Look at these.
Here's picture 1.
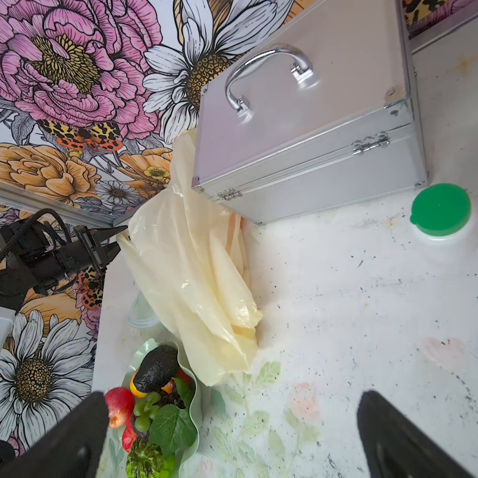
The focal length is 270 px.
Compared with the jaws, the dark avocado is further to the left in the image.
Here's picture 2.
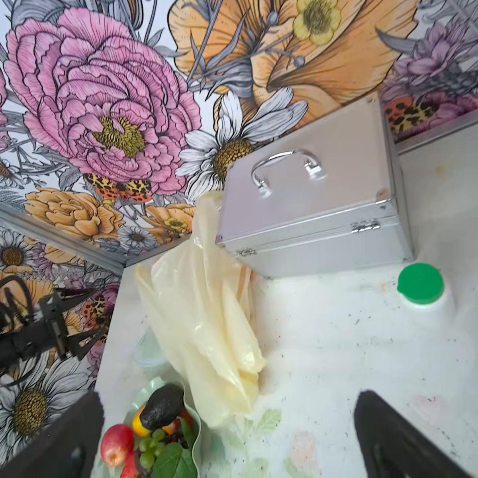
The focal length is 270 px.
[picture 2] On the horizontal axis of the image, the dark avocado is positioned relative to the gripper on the left.
